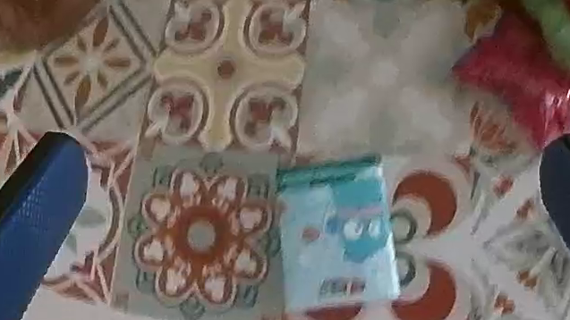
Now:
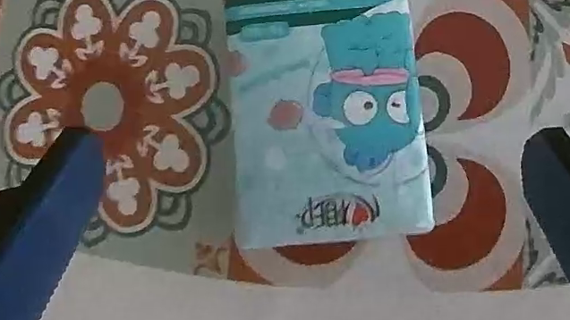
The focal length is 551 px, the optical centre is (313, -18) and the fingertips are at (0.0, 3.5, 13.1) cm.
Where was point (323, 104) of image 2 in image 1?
[331, 227]
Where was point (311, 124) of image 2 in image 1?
[325, 239]
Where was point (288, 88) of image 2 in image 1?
[311, 219]
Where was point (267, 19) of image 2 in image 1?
[299, 182]
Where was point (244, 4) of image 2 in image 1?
[286, 174]
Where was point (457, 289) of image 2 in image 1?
out of view
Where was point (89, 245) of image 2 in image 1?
[193, 318]
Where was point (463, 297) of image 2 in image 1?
out of view
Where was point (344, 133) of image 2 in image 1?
[344, 243]
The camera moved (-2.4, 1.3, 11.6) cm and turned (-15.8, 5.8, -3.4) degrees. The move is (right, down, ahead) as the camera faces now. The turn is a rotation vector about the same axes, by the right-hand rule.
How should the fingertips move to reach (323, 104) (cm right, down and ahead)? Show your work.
Match in image 1: (331, 227)
Lens distortion: noticeable, but triangulation still works here
Without the rotation = (331, 227) rotated by (15.8, -5.8, 3.4) degrees = (266, 61)
Parallax in x = 266 − 323 = -57 px
Pixels from centre = 266 − 313 = -47 px
Depth = (focal length × move right − pixels from centre × move ahead) / parallax = (551 × (-2.4) − (-47) × 11.6) / (-57) = (-1322.4 − (-545.2)) / (-57) = -777.2 / (-57) = 13.6 cm
Right of the camera = (x − centre x) × depth / focal length = (323 − 313) × 13.6 / 551 = 0.2 cm
Down from the camera = (y − centre y) × depth / focal length = (104 − (-18)) × 13.6 / 551 = 3.0 cm
From the fingertips = (right, down, depth) − fingertips = (0.2, 3.0, 13.6) − (0.0, 3.5, 13.1) = (0.2, -0.5, 0.5) cm
Between the fingers? maybe
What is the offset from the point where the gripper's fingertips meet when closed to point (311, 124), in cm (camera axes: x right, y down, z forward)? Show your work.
Match in image 1: (325, 239)
Lens distortion: too large to triangulate
Estimated depth ≈ 14.0 cm
Right of the camera = (x − centre x) × depth / focal length = (311 − 313) × 14.0 / 551 = -0.1 cm
Down from the camera = (y − centre y) × depth / focal length = (124 − (-18)) × 14.0 / 551 = 3.6 cm
From the fingertips = (right, down, depth) − fingertips = (-0.1, 3.6, 14.0) − (0.0, 3.5, 13.1) = (-0.1, 0.1, 0.9) cm
Between the fingers? maybe
